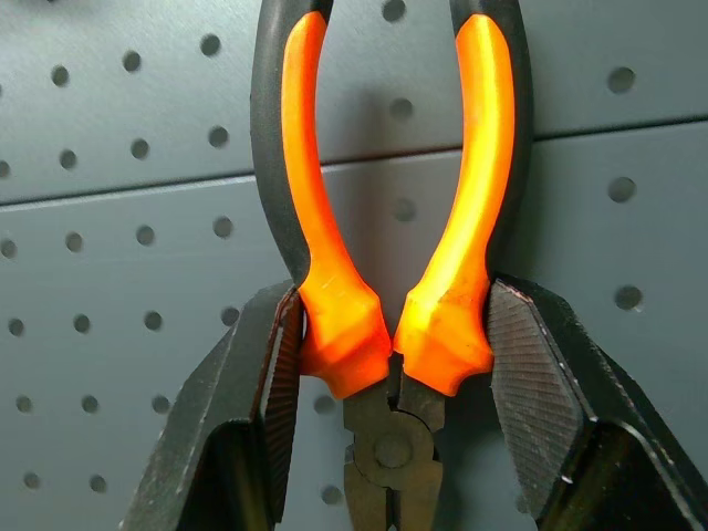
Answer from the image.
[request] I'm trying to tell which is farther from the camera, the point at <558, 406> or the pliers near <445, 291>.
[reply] The pliers near <445, 291> is further.
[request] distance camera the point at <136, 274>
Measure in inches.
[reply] About 5.0 in from the camera.
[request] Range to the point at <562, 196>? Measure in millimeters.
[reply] Estimated at 102 mm.
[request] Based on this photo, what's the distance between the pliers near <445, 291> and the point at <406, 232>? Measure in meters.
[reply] Around 0.027 m.
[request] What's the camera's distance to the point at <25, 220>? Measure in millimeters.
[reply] Its depth is about 132 mm.
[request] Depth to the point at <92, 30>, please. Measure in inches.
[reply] That's 5.0 in.
